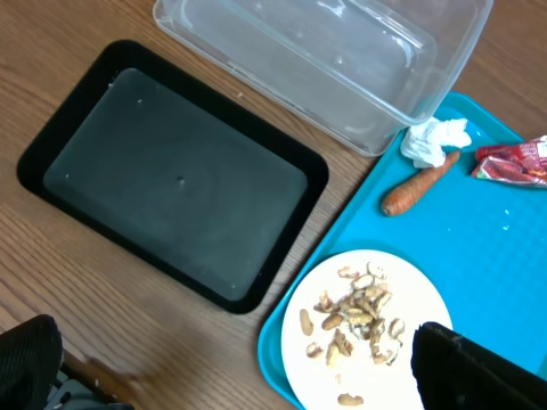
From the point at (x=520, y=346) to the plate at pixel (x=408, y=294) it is 6.0 inches.
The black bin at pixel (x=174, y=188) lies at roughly 15.3 inches from the camera.
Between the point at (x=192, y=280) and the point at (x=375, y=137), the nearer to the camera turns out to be the point at (x=192, y=280).
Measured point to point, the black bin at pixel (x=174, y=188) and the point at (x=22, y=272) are 6.8 inches apart.
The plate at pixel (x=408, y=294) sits 16.3 inches from the camera.
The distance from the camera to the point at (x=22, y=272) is 13.4 inches.
